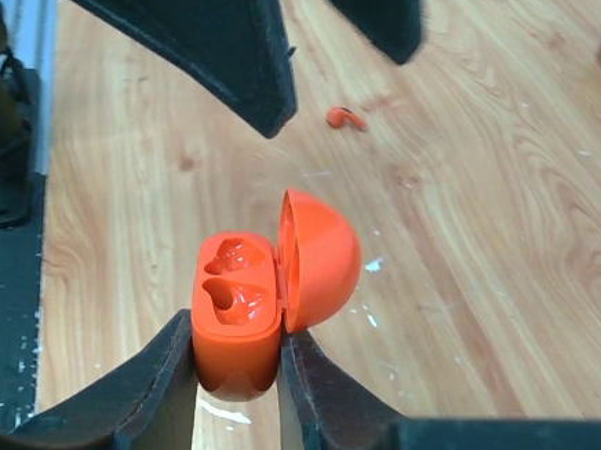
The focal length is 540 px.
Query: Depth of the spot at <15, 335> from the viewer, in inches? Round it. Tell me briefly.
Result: The camera sees the spot at <15, 335> at a depth of 13 in.
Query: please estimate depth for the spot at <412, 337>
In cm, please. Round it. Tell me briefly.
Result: Relative to the camera, the spot at <412, 337> sits at a depth of 33 cm.
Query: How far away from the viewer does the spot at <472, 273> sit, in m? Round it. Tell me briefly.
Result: In this image, the depth of the spot at <472, 273> is roughly 0.36 m.
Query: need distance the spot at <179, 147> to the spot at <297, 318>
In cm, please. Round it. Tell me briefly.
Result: The distance from the spot at <179, 147> to the spot at <297, 318> is 35 cm.
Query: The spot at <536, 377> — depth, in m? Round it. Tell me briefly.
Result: The estimated depth of the spot at <536, 377> from the camera is 0.31 m.
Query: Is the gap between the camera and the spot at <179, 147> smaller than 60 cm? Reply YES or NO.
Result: YES.
